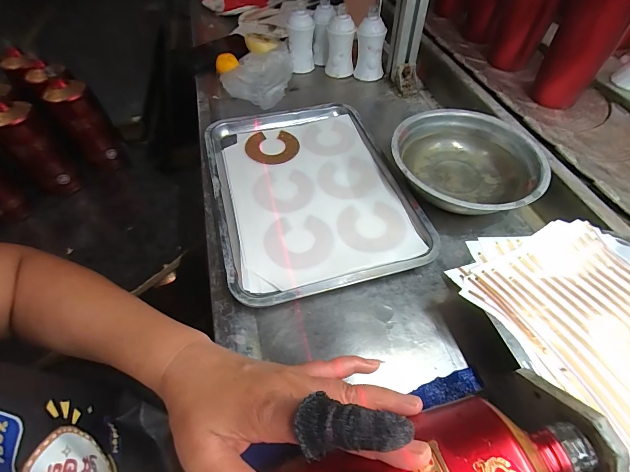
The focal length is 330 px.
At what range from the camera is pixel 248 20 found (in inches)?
32.62

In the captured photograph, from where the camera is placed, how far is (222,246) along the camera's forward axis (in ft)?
1.28

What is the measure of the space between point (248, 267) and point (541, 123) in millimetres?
515

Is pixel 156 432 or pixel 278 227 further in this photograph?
pixel 278 227

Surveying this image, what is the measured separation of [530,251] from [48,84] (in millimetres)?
866

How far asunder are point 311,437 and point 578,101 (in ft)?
2.28

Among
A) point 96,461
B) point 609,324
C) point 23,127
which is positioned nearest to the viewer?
point 96,461

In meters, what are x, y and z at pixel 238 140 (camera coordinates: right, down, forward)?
(-0.123, -0.154, 0.534)

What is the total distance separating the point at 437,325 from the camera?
358mm

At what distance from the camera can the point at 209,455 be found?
18.6cm

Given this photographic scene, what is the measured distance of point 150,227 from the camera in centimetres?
64.9

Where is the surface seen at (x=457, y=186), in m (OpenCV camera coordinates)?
(0.204, -0.071, 0.472)

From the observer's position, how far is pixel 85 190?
72.5 centimetres

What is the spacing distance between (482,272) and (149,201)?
0.65 metres

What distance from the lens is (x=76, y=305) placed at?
277 millimetres

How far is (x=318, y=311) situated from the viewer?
0.36 meters

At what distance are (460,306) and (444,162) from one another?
0.773ft

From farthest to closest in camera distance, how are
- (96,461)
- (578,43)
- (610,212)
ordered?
1. (578,43)
2. (610,212)
3. (96,461)

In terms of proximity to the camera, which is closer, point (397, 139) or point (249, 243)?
point (249, 243)

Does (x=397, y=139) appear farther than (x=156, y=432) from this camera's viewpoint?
Yes

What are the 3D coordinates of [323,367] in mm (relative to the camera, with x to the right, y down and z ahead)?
(7, 102, 255)

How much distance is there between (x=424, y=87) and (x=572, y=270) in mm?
508

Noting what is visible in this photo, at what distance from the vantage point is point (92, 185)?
73.6cm
